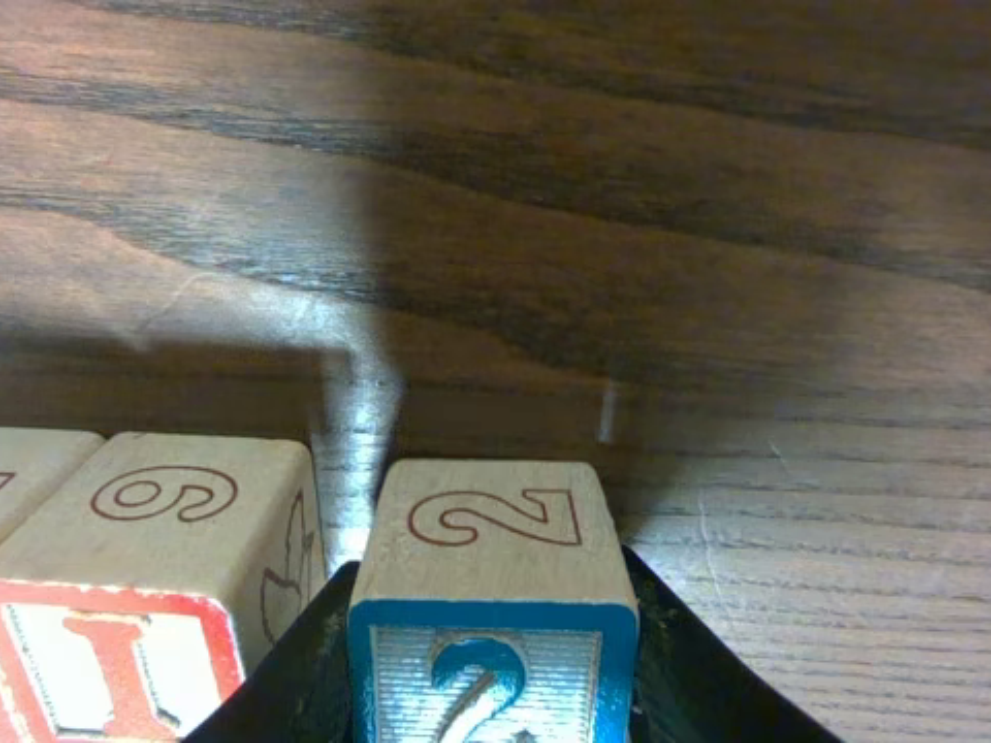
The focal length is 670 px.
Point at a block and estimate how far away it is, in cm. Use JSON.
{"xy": [492, 609], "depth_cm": 7.1}
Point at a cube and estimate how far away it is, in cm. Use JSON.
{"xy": [143, 589], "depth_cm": 7.0}
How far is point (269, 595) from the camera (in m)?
0.081
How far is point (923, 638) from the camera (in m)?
0.103
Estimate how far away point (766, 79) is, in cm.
7.2
